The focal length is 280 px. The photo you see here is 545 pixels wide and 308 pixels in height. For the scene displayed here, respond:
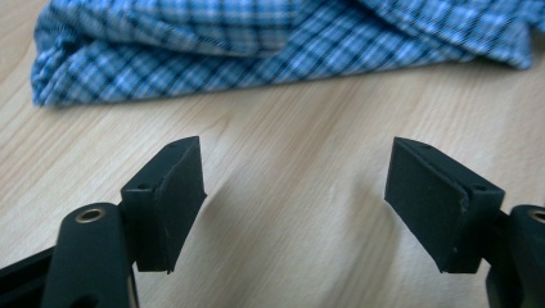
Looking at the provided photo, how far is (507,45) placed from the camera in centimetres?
12.8

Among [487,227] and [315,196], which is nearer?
[487,227]

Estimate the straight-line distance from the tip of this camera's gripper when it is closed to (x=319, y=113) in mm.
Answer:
33

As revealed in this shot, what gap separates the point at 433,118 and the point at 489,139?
0.02m

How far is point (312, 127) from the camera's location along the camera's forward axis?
126mm

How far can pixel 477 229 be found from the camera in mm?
66

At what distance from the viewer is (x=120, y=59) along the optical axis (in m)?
0.13

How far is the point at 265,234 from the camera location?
0.352 feet

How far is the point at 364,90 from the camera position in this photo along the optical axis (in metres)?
0.13

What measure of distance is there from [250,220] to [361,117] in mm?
68

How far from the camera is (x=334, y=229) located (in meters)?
0.11

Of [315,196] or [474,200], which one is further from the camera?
[315,196]

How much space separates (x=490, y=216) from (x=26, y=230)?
0.15 metres

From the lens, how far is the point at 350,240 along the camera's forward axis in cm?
10.6

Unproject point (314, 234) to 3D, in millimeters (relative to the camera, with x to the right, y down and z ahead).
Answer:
(16, 31, 107)

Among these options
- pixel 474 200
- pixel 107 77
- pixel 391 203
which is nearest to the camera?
pixel 474 200

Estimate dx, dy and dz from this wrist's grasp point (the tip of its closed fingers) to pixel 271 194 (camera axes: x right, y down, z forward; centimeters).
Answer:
(-1.0, 0.9, 0.0)

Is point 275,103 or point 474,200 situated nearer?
point 474,200

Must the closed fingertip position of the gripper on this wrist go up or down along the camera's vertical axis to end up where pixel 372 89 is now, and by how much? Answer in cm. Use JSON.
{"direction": "up", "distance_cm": 3.9}

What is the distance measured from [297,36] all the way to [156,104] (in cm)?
7.7

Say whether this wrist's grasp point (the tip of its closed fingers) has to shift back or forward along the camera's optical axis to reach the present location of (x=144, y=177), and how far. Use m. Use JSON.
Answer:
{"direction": "back", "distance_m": 0.044}

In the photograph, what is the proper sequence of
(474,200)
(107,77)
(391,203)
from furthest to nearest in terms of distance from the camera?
(107,77) → (391,203) → (474,200)

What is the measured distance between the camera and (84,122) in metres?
0.13

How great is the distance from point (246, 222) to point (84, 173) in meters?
0.07

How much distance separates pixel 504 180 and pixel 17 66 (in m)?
0.23

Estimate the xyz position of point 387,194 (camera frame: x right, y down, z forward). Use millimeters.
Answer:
(41, 14, 99)

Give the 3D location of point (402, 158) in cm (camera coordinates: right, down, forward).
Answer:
(4.1, 0.1, 8.8)
